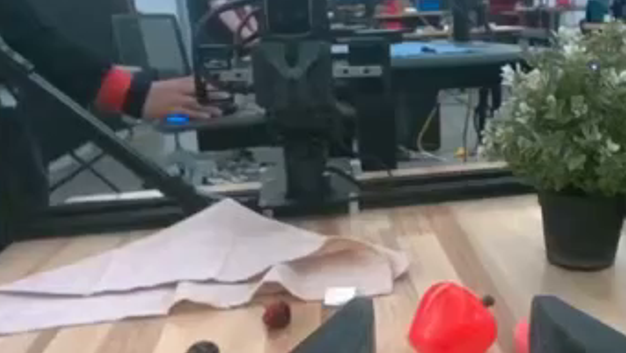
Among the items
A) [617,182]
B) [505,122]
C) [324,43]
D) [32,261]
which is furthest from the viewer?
[32,261]

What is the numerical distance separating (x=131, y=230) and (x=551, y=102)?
0.529 metres

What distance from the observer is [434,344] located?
0.390 metres

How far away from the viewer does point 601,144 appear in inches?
17.36

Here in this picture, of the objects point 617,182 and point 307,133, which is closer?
point 617,182

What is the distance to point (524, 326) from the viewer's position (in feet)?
1.333

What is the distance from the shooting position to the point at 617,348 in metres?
0.075

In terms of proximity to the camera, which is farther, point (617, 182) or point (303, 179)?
point (303, 179)

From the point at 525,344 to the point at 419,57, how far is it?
87.4 centimetres

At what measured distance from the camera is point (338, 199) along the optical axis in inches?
29.37

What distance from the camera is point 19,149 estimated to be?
0.763 meters

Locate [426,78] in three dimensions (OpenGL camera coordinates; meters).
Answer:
(0.238, 0.203, -1.225)

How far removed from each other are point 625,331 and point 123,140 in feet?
1.942

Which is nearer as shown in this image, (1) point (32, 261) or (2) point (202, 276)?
(2) point (202, 276)

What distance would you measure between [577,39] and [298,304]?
330 mm

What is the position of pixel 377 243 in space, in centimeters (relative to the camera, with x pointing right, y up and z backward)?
(7.1, -7.4, -64.4)

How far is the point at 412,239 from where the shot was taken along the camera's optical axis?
25.19 inches

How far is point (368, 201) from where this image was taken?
760mm

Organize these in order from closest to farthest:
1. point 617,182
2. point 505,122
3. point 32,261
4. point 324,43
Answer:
point 617,182 → point 505,122 → point 324,43 → point 32,261

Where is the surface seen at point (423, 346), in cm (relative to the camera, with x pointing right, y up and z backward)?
(7.6, -11.7, -39.6)

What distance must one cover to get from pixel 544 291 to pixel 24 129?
2.034 feet

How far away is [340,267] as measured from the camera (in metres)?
0.574

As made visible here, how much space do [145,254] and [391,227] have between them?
271mm
